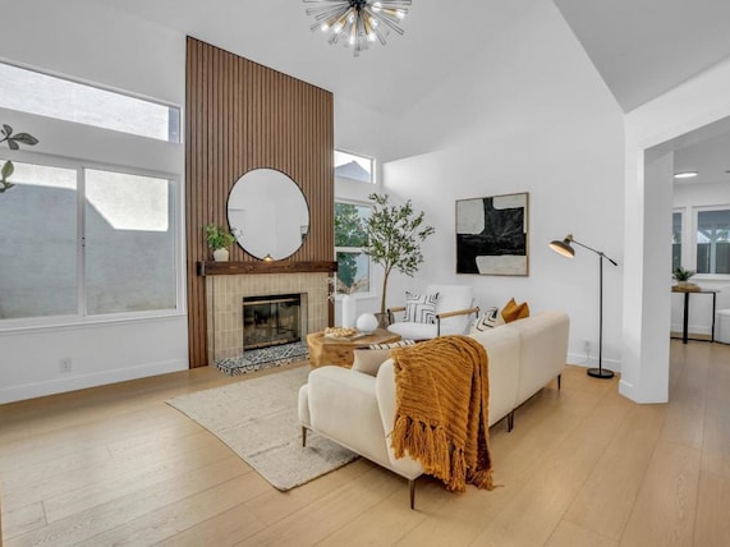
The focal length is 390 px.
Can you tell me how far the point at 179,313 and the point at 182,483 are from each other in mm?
2443

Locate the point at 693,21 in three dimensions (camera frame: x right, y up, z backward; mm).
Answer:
(1677, 1288, -1941)

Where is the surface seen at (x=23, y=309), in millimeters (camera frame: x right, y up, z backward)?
(-2913, -312, -3497)

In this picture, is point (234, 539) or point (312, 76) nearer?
point (234, 539)

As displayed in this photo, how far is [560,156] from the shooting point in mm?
4441

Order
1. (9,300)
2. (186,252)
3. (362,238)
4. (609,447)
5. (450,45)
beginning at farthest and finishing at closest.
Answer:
(362,238)
(450,45)
(186,252)
(9,300)
(609,447)

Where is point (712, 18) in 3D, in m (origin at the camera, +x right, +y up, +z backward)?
(1.74, 1.28, -1.90)

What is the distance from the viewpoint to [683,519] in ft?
5.86

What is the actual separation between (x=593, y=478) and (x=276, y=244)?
413 cm

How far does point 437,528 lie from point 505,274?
3685mm

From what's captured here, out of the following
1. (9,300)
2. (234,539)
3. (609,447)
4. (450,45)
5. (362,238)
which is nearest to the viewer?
(234,539)

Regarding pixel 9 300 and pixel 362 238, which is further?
pixel 362 238

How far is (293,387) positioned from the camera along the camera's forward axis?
3.69 metres

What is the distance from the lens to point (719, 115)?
92.3 inches

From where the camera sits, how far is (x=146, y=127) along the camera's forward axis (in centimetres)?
413

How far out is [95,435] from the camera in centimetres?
277

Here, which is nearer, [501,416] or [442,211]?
[501,416]

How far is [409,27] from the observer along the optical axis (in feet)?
15.8

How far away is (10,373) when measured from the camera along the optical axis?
11.1ft

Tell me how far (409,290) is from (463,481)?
4211 mm

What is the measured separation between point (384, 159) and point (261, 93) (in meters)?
2.23

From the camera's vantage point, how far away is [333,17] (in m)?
3.30

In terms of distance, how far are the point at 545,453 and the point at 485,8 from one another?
4898 millimetres
